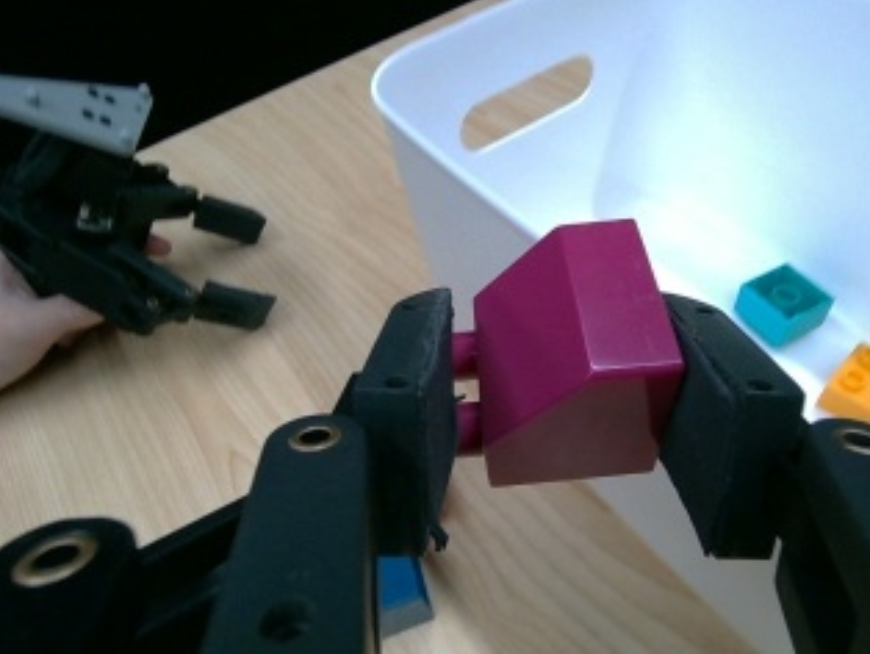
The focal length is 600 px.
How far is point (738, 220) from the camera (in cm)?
33.4
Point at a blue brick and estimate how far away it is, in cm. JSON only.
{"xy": [400, 594], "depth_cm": 21.8}
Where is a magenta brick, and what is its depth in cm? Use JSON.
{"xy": [580, 353], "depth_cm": 8.5}
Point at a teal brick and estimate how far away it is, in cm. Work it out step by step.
Position in the image: (782, 303)
Edges: (754, 277), (807, 330)
Apparent size = √((807 - 754)² + (330 - 277)²) = 75 px
Real size ≈ 3.6 cm
Distance from the camera = focal length × real size / apparent size = 600 × 3.6 / 75 = 28.8 cm
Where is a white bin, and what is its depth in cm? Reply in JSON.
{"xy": [500, 167], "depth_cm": 30.4}
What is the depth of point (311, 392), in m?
0.320
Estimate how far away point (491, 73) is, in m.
0.270
